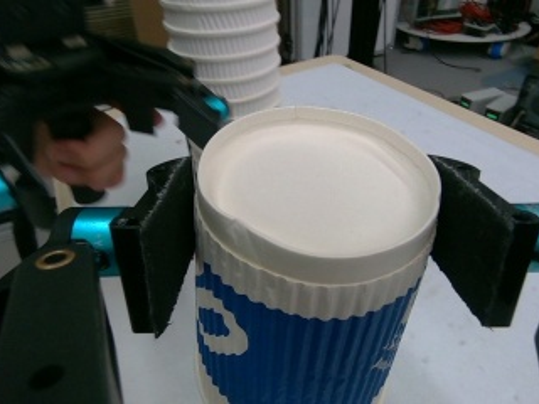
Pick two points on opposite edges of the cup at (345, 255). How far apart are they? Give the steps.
Real size ≈ 5.3 cm
Edge pixels: (197, 255), (426, 255)
Apparent size = 426 − 197 = 229 px
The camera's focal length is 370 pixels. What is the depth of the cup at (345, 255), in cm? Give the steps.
Distance from the camera = focal length × real size / apparent size = 370 × 5.3 / 229 = 8.6 cm
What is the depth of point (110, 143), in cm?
23.5
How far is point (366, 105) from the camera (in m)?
0.570
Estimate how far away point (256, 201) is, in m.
0.082
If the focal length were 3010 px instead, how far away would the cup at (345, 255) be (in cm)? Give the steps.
Distance from the camera = focal length × real size / apparent size = 3010 × 5.3 / 229 = 69.7 cm
